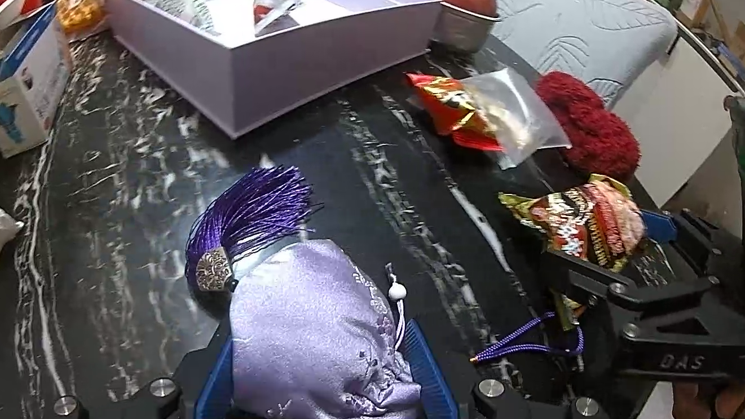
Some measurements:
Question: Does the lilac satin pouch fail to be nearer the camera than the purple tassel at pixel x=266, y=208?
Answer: no

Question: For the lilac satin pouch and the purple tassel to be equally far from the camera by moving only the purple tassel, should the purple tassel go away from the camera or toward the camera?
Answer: toward the camera

